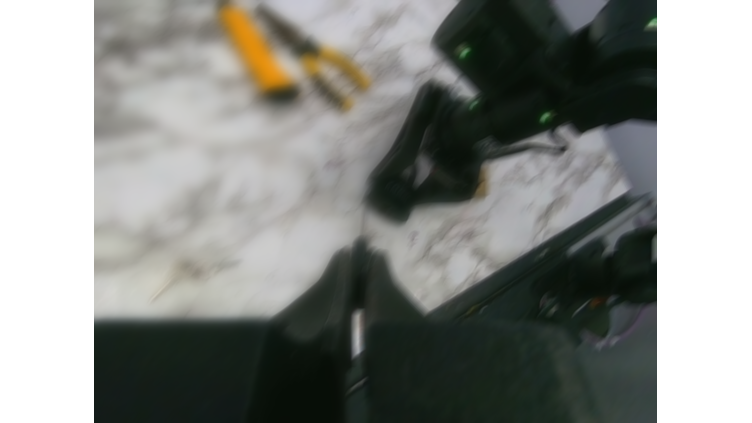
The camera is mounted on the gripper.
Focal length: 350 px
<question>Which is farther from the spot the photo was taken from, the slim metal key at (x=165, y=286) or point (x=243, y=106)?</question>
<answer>point (x=243, y=106)</answer>
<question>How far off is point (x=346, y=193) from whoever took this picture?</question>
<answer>~409 mm</answer>
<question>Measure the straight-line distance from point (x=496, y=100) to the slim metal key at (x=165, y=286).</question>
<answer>~333 mm</answer>
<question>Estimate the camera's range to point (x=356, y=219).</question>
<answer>~406 mm</answer>
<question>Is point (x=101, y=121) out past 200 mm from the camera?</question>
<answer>yes</answer>
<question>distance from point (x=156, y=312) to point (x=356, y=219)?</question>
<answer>~216 mm</answer>
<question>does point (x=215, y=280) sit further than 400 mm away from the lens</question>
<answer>no</answer>
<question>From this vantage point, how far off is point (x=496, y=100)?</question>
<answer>~287 mm</answer>
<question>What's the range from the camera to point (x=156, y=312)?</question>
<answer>~301 mm</answer>
